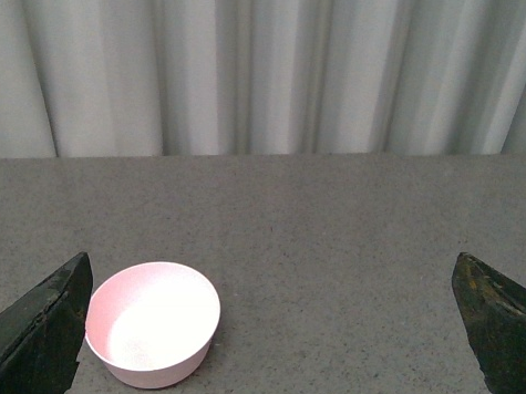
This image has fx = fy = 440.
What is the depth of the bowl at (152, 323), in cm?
41.3
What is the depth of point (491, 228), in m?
0.58
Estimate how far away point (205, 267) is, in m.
0.51
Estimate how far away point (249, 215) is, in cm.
59.3
